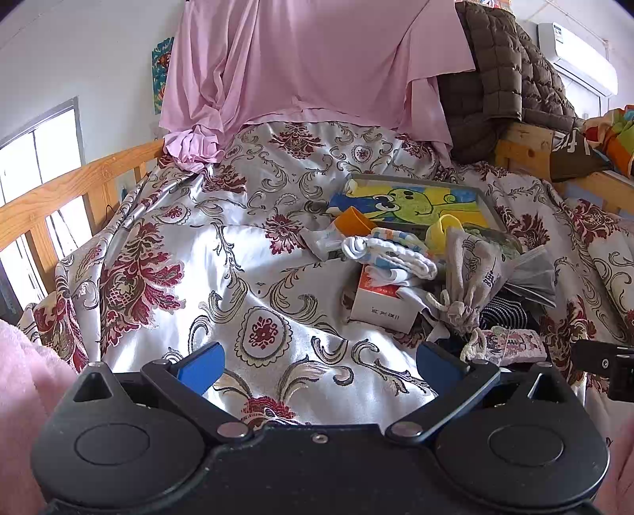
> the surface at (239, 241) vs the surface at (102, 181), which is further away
surface at (102, 181)
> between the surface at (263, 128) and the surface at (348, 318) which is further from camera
surface at (263, 128)
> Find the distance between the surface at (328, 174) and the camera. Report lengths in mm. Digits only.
753
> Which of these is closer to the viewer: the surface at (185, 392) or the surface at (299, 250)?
surface at (185, 392)
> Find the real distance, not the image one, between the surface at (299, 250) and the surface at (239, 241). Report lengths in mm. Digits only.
108
